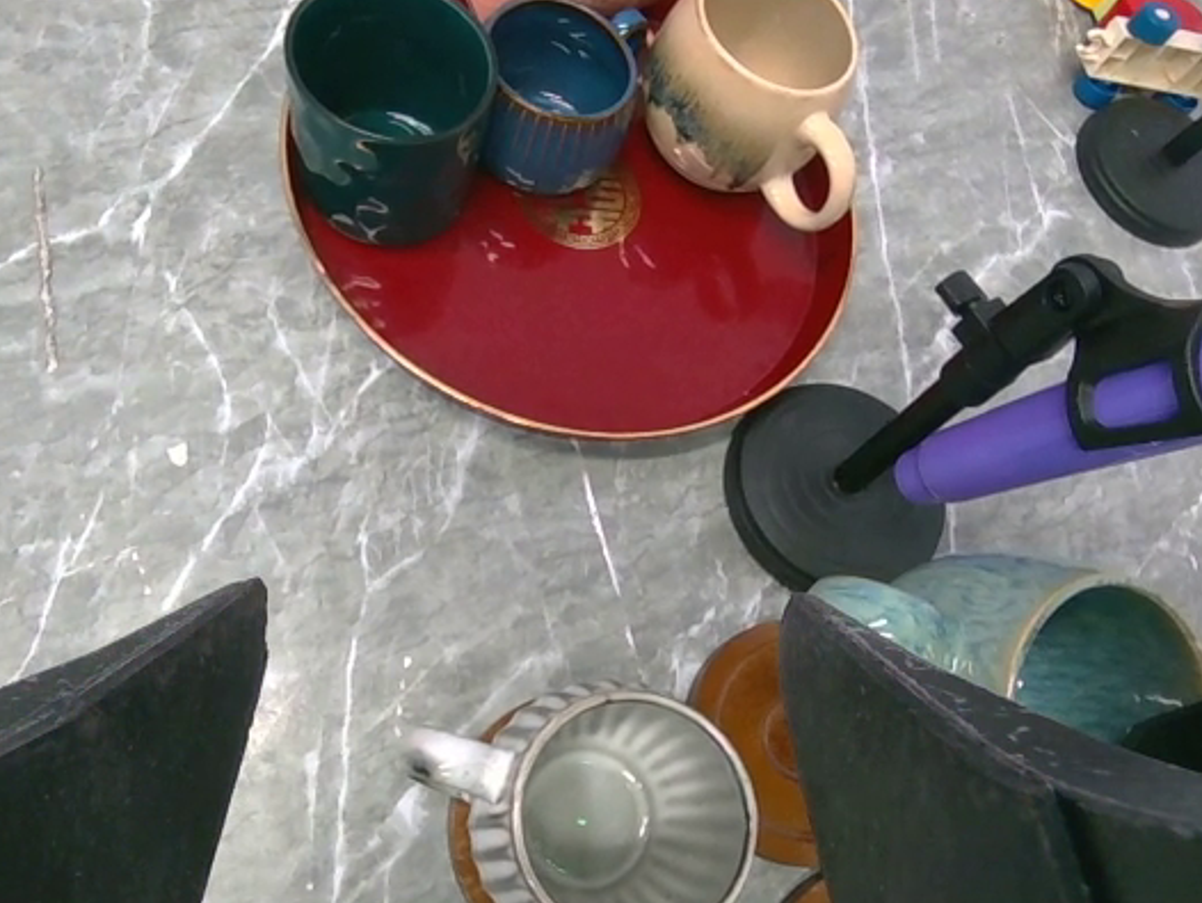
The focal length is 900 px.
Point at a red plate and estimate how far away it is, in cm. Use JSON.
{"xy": [583, 314], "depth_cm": 45.4}
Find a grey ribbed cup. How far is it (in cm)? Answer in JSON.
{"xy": [602, 819], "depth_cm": 36.9}
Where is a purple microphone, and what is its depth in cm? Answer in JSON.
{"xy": [1018, 442], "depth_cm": 34.4}
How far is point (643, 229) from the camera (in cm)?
47.9
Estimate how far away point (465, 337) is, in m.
0.434
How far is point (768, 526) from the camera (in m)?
0.430
